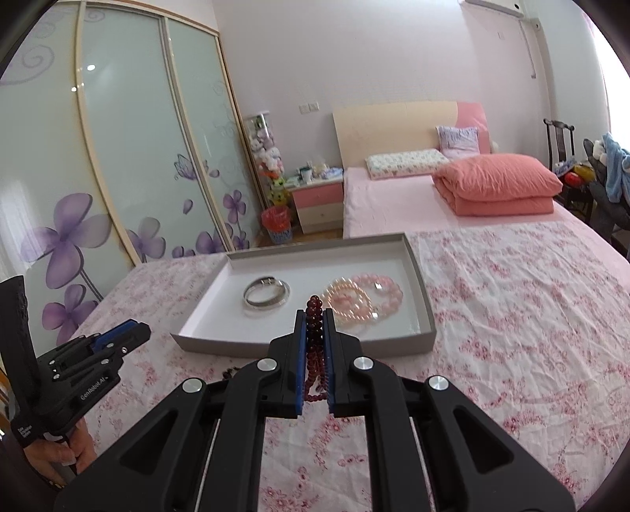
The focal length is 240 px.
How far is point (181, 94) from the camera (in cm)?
119.4
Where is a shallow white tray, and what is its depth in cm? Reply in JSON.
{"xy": [221, 326], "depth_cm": 32.3}
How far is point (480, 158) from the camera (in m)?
1.019
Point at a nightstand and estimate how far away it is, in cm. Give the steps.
Position in the image: (318, 199)
Edges: (313, 178), (322, 230)
Size in the image = √((322 − 313)² + (230 − 178)²) = 53 px
Physical size ≈ 46.9 cm
Depth = focal length × physical size ÷ size in the image = 240 × 46.9 ÷ 53 = 212.4 cm
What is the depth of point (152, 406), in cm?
20.9
